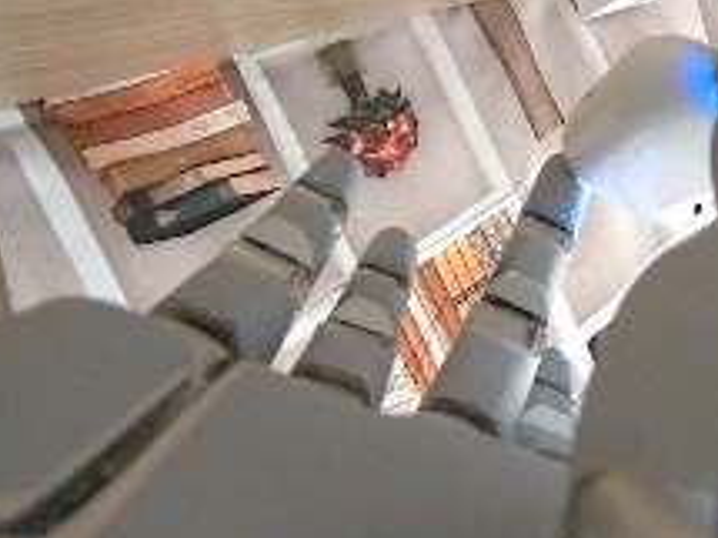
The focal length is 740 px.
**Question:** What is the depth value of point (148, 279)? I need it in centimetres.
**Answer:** 56.0 centimetres

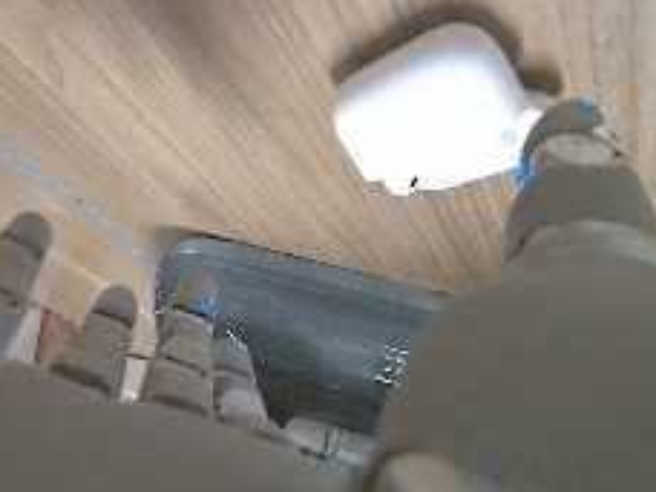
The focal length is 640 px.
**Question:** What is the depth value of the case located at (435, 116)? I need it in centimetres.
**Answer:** 19.2 centimetres

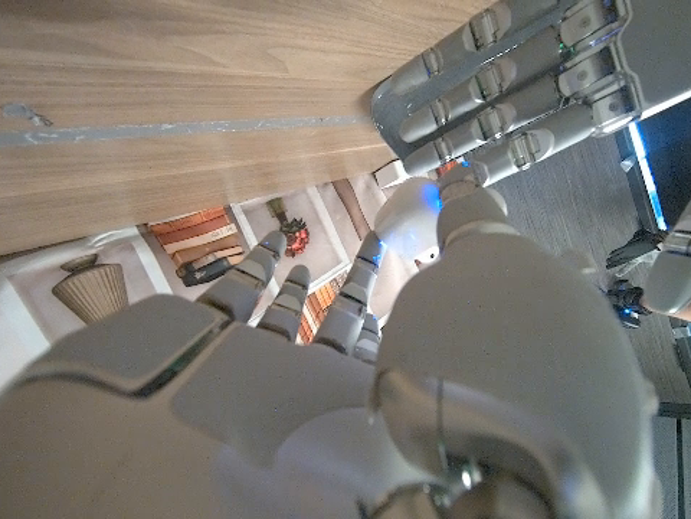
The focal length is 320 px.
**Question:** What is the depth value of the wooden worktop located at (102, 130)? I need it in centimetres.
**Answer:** 25.1 centimetres

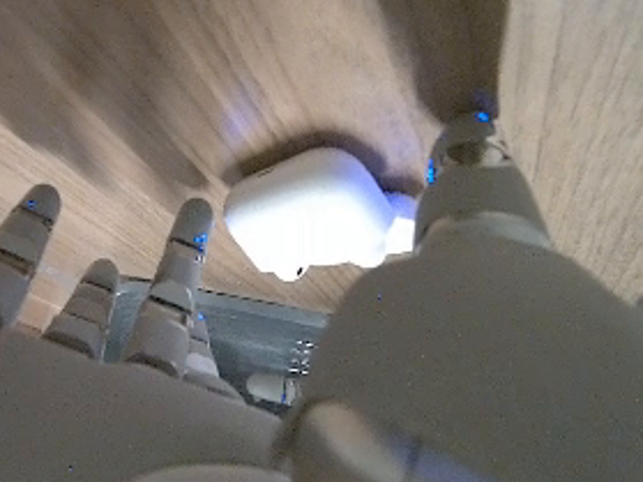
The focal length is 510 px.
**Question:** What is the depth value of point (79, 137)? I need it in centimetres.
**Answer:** 17.2 centimetres

